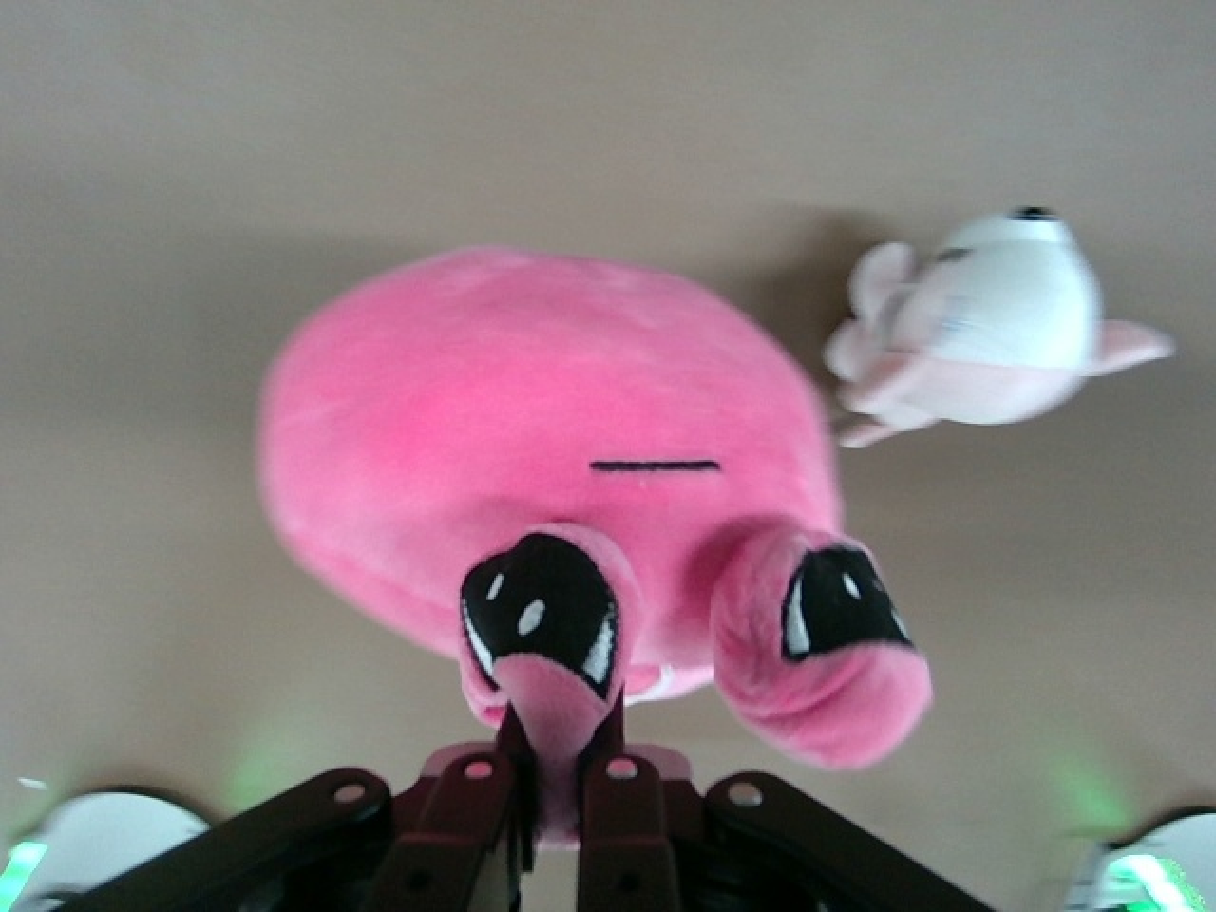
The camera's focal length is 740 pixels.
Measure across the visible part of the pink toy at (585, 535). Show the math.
True size ≈ 13.6 cm
Edges: (380, 619), (827, 437)
Size in the image = √((827 - 380)² + (619 - 437)²) = 483 px
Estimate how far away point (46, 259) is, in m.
0.464
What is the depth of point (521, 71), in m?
0.438
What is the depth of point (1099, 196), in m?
0.488
